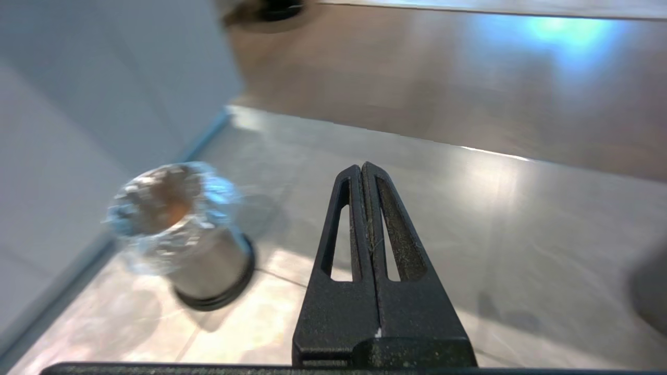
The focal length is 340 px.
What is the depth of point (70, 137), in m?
0.753
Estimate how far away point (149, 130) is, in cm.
92.2
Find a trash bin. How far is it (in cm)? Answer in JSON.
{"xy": [186, 245], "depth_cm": 60.4}
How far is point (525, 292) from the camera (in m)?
0.717
